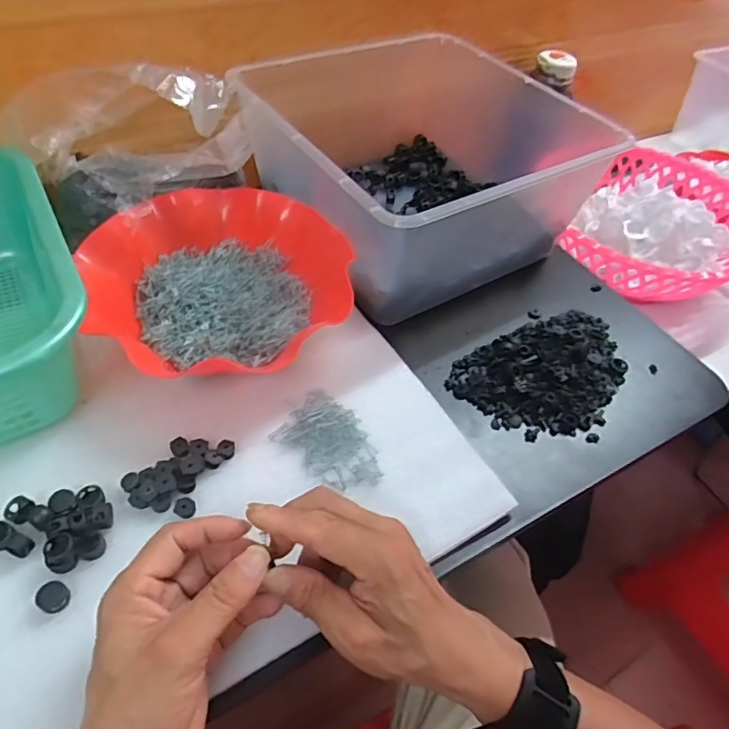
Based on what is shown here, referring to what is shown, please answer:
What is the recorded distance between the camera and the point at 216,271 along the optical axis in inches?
19.48

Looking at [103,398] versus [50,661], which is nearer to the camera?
[50,661]

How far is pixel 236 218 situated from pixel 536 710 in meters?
0.459

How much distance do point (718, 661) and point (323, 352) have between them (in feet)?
3.269

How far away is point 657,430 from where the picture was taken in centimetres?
45.1

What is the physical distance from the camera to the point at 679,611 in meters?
1.006

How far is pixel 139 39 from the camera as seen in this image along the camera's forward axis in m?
0.511

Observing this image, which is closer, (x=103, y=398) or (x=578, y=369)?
(x=103, y=398)

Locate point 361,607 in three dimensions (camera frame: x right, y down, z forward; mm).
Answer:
(-2, 133, 292)

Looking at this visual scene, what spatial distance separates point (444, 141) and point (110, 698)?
82.0 cm

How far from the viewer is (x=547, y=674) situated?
1.028 ft

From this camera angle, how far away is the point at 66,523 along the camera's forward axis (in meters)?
0.347

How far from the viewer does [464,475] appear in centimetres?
40.4

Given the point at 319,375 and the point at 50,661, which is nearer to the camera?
the point at 50,661

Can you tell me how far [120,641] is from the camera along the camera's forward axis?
26.3cm

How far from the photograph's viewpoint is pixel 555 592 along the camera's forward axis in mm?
1254

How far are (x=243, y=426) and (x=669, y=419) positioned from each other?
0.358 m

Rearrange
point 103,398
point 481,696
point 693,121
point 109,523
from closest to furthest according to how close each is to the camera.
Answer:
point 481,696, point 109,523, point 103,398, point 693,121

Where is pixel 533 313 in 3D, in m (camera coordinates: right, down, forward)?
(0.171, -0.052, 0.543)

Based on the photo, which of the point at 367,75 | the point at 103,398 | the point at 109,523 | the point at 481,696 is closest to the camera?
the point at 481,696

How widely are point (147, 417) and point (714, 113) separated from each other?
106.5 centimetres

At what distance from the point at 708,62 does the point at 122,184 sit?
955 millimetres

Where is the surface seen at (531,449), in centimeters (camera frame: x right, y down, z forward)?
(13.7, 7.0, 43.8)
